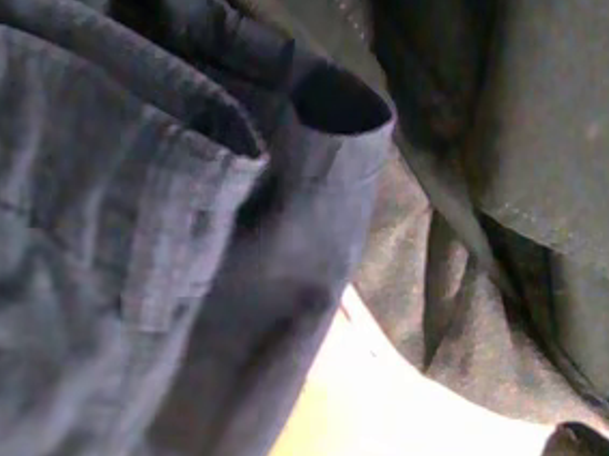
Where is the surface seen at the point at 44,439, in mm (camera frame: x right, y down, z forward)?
(-80, 65, 212)

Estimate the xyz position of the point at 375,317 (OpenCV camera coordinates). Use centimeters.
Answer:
(2.2, 2.8, 22.6)

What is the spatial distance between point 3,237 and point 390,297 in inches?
4.58

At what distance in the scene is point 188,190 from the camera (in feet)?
0.56

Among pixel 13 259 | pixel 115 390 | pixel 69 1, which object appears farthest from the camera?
pixel 115 390

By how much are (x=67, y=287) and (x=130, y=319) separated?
0.77 inches

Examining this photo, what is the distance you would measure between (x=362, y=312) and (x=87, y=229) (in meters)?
0.09

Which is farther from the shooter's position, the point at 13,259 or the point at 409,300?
the point at 409,300

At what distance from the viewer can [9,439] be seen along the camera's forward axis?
21.0cm

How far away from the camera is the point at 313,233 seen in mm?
172

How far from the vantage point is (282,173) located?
6.54 inches

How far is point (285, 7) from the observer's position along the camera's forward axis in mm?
168

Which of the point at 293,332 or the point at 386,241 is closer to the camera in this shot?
the point at 293,332

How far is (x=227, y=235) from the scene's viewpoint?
0.585 feet

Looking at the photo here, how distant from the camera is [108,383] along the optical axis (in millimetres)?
205

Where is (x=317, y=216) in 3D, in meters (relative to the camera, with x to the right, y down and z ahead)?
(0.003, -0.003, 0.168)

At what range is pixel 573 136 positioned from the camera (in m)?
0.17

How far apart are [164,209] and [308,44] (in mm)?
54

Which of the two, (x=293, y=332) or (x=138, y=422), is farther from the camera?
(x=138, y=422)

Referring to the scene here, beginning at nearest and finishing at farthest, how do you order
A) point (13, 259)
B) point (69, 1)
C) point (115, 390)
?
point (69, 1), point (13, 259), point (115, 390)

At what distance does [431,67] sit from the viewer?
17.7 centimetres

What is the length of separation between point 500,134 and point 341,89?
3.9cm

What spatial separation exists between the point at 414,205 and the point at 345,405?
10.0 centimetres
